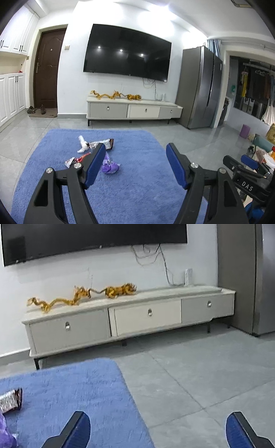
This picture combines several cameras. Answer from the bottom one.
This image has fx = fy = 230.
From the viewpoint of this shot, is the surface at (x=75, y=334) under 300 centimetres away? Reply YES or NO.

YES

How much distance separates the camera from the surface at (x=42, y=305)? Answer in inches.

About 64.1 inches

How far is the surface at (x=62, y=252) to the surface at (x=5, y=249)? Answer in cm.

About 46.5 centimetres

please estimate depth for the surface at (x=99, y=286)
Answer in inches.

About 72.9 inches

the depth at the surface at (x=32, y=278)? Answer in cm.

About 164.2 centimetres

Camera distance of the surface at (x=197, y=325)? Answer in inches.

About 85.9 inches

